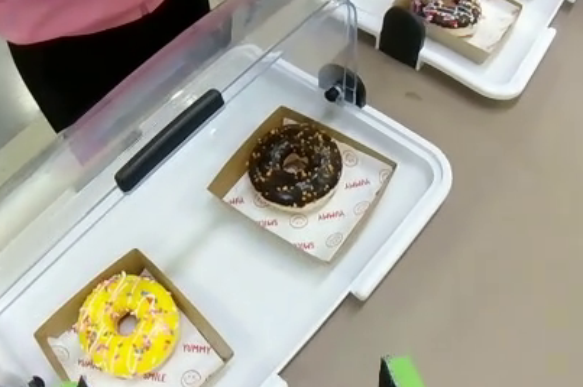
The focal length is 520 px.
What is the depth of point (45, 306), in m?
0.51
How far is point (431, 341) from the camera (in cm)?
44.2
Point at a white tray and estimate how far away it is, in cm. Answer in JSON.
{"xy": [265, 293], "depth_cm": 48.1}
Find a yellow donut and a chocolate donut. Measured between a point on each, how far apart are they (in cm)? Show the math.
Yellow donut: at (136, 354), depth ≈ 43.7 cm
Chocolate donut: at (297, 163), depth ≈ 51.9 cm
Difference across the image ≈ 22.8 cm
Depth difference = 51.9 − 43.7 = 8.2 cm
Distance = √(difference across the image² + depth difference²) = √(22.8² + 8.2²) = 24.2 cm
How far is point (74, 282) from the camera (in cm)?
51.5
